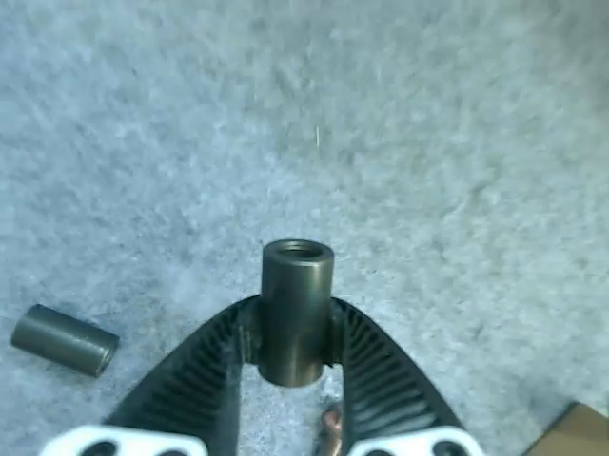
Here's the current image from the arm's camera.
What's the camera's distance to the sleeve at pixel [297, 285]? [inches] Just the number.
3.8
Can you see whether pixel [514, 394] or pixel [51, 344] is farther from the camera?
pixel [514, 394]
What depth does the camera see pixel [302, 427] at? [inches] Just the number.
7.6
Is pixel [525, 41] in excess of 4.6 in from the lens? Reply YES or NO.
YES
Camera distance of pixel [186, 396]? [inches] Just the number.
3.2
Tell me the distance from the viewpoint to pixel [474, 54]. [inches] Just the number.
7.6
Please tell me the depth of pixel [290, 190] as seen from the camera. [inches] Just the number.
7.3
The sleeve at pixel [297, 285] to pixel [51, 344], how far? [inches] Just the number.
4.7
